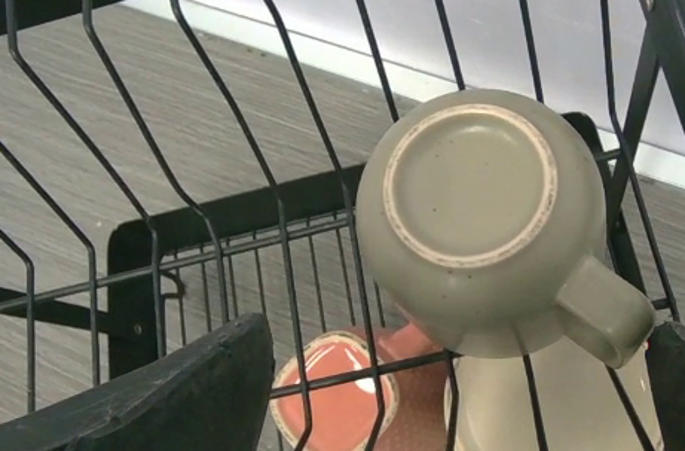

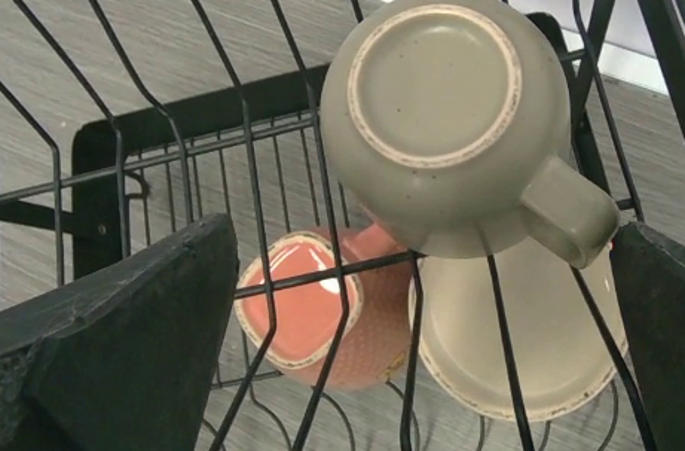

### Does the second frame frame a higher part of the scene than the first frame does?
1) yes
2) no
2) no

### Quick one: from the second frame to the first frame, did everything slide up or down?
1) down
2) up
1) down

